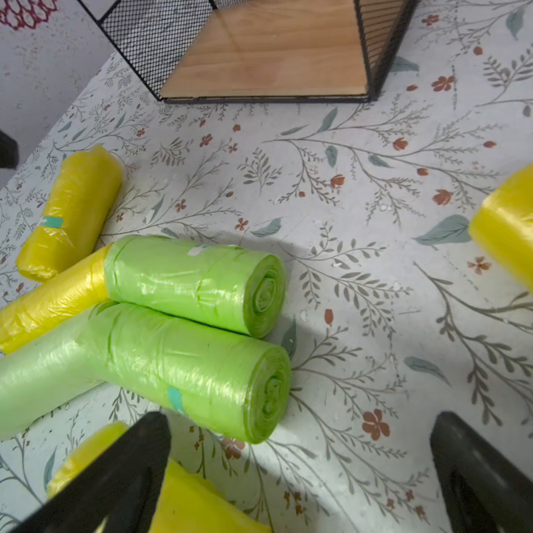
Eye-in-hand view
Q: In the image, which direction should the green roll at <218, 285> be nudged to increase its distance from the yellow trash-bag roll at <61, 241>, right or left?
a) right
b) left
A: a
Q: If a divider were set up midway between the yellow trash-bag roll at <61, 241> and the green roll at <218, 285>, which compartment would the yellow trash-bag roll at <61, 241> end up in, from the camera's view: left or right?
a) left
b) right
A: a
